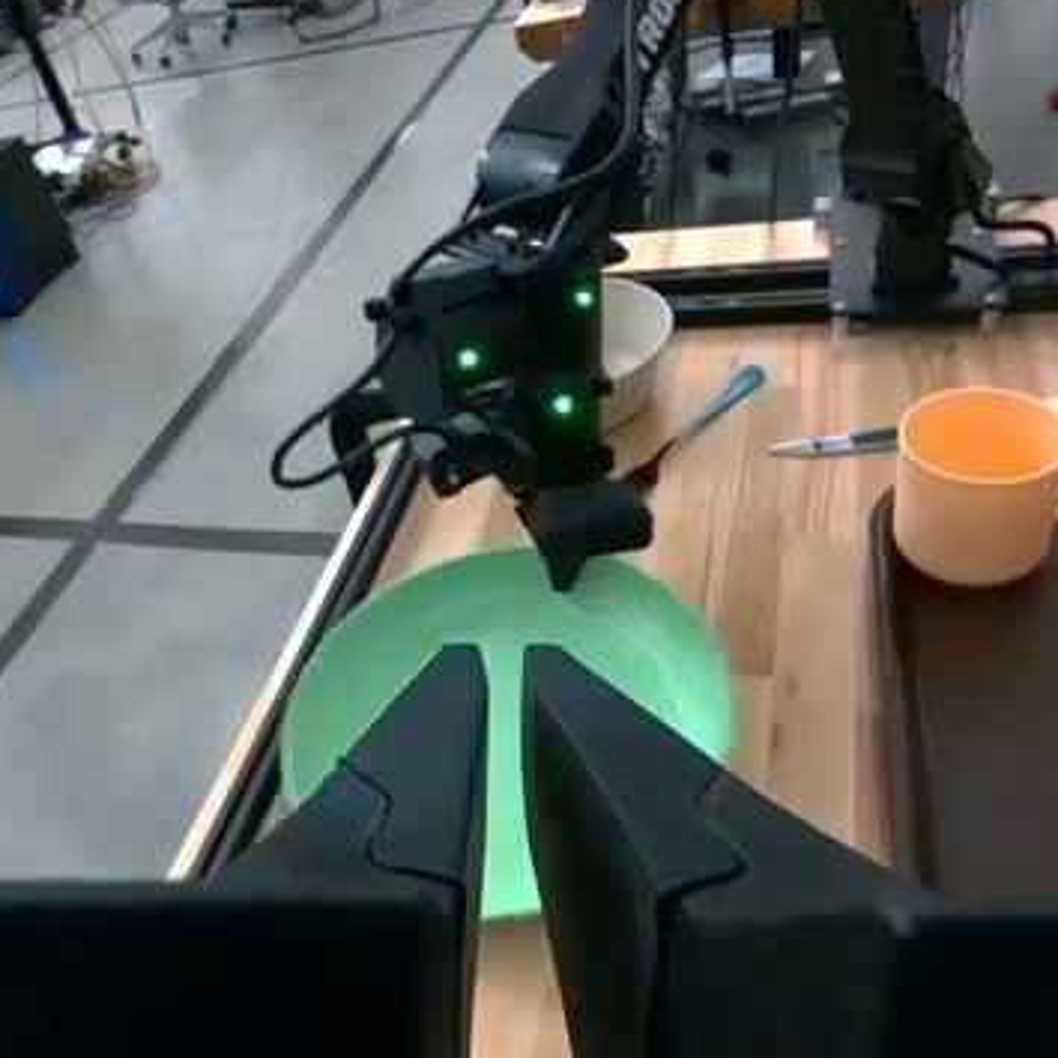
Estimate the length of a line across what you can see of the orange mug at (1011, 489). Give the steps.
Real size ≈ 10.9 cm
Opposite edges: (1011, 393), (1011, 581)
Size in pixels = 581 − 393 = 188 px
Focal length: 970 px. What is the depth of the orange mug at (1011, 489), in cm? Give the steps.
Depth = focal length × real size / size in pixels = 970 × 10.9 / 188 = 56.2 cm
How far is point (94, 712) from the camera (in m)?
1.910
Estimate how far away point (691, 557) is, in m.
0.651
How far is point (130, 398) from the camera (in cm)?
283.7
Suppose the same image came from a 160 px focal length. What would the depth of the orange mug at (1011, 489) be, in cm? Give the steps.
Depth = focal length × real size / size in pixels = 160 × 10.9 / 188 = 9.3 cm
